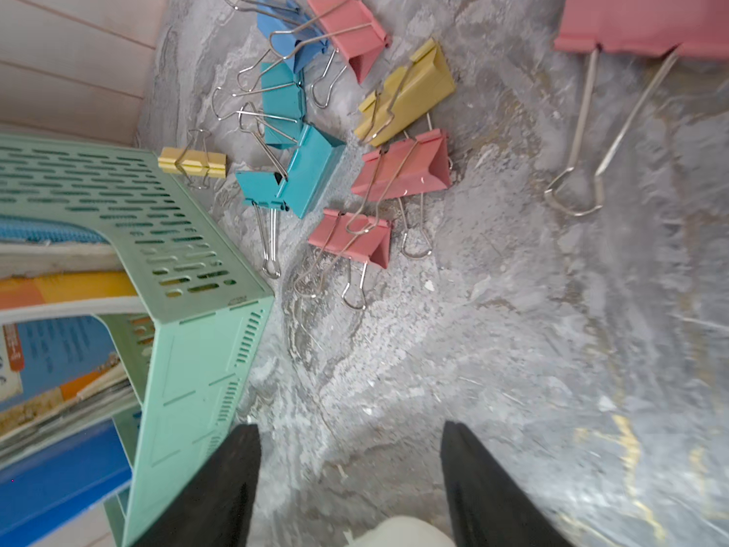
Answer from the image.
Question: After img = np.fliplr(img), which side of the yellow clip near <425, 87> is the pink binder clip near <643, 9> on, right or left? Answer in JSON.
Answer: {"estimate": "left"}

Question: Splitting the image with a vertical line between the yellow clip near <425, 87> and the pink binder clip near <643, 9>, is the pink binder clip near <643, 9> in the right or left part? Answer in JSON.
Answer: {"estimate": "right"}

